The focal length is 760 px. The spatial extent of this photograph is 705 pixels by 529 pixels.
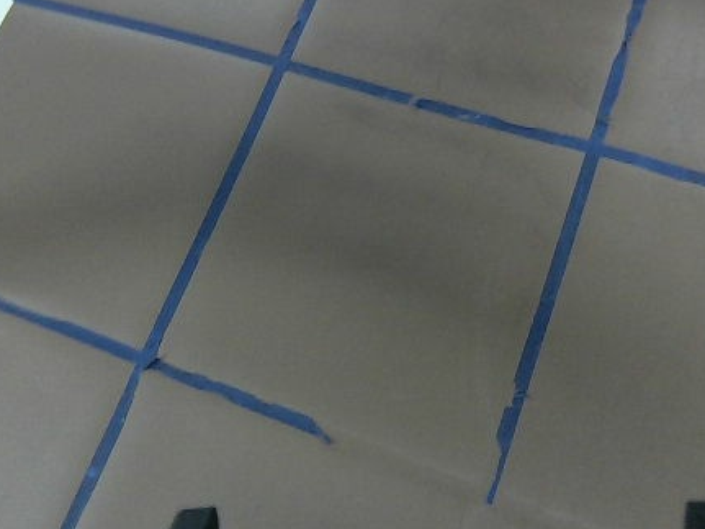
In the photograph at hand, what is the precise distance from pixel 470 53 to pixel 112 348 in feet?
1.071

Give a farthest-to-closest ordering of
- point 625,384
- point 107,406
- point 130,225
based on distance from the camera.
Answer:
point 130,225 > point 107,406 > point 625,384

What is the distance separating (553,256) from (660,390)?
0.106 metres

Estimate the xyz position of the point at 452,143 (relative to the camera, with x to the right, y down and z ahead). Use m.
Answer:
(0.070, -0.085, 0.529)

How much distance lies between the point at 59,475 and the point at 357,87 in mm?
331

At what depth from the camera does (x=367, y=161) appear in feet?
1.750

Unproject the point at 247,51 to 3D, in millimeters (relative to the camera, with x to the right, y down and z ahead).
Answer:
(-79, -161, 574)

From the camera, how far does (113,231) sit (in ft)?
1.790

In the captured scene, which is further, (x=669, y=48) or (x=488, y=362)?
(x=669, y=48)

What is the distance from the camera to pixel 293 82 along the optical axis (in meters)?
0.560

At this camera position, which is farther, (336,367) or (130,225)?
(130,225)

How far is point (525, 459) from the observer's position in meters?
0.461

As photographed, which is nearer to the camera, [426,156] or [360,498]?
[360,498]

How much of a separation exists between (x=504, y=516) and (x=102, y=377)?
10.83 inches

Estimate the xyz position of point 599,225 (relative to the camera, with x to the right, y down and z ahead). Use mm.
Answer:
(165, -26, 497)

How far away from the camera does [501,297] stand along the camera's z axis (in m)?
0.492

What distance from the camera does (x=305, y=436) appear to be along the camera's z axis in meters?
0.484

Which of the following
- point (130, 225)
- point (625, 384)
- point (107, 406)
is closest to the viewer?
point (625, 384)

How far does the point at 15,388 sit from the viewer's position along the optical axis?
521mm

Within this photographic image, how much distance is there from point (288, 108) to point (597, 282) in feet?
0.825

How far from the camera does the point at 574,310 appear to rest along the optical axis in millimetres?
483

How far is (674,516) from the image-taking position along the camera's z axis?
44.0 centimetres

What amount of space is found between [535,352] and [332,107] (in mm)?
227
